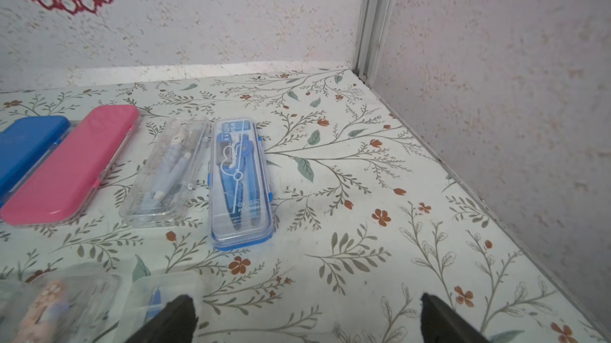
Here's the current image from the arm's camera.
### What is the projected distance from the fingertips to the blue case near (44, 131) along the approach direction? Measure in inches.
Still 7.2 in.

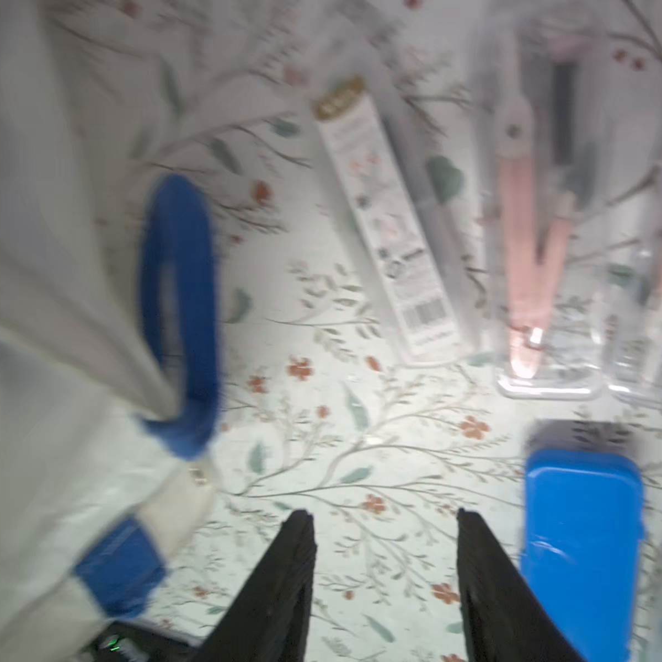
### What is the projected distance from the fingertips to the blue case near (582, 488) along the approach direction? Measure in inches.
Still 2.4 in.

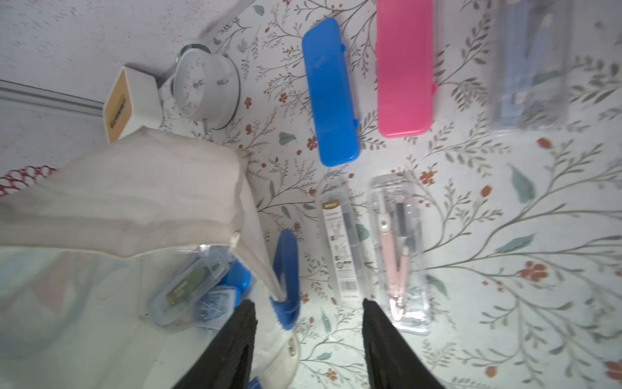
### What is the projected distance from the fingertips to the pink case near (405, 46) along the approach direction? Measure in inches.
Still 7.5 in.

